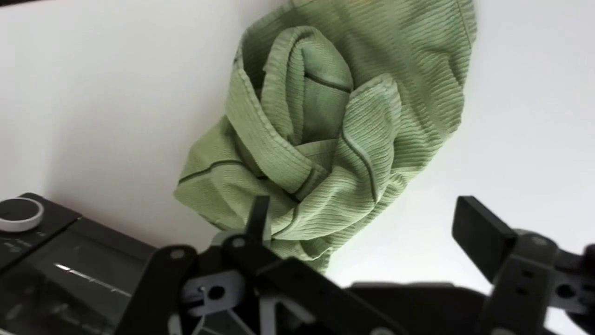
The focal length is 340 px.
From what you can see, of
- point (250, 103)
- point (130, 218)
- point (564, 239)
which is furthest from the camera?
point (130, 218)

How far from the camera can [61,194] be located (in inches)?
16.94

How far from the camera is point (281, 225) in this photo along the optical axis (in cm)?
27.4

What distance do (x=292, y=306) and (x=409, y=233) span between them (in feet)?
1.062

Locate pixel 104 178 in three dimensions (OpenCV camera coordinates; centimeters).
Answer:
(-23.6, 1.1, 41.3)

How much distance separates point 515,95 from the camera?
326 millimetres

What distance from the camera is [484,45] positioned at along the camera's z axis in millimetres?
317

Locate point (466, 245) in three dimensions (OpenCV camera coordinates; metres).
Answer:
(0.074, 0.034, 0.151)

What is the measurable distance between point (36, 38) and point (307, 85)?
12.47 inches

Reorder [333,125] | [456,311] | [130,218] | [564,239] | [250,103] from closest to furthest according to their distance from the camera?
[456,311]
[250,103]
[333,125]
[564,239]
[130,218]

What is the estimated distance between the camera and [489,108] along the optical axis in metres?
0.332

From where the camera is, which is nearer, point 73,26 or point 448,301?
point 448,301

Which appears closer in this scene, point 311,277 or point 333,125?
point 311,277

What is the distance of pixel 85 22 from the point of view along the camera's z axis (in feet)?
1.198

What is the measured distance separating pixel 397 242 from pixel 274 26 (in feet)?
0.860

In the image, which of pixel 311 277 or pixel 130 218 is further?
pixel 130 218

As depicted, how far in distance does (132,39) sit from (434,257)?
1.334ft

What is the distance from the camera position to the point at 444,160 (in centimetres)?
35.2

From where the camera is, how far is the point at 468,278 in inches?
15.17

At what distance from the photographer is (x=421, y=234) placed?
14.90 inches

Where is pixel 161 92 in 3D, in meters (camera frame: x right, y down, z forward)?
(-0.152, -0.084, 0.373)

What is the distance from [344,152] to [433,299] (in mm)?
195

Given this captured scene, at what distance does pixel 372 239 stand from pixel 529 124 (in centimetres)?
19.5
